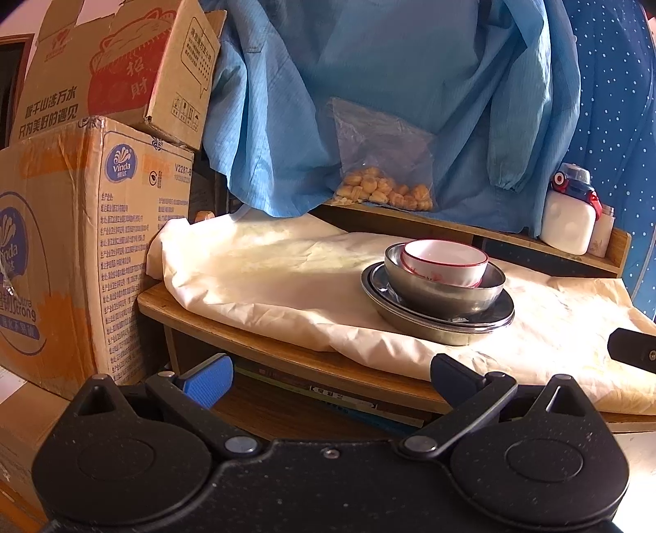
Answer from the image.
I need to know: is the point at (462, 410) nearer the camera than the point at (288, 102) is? Yes
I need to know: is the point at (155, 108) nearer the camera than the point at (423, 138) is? Yes
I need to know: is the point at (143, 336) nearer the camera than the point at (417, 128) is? Yes
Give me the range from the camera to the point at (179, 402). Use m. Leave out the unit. 0.074
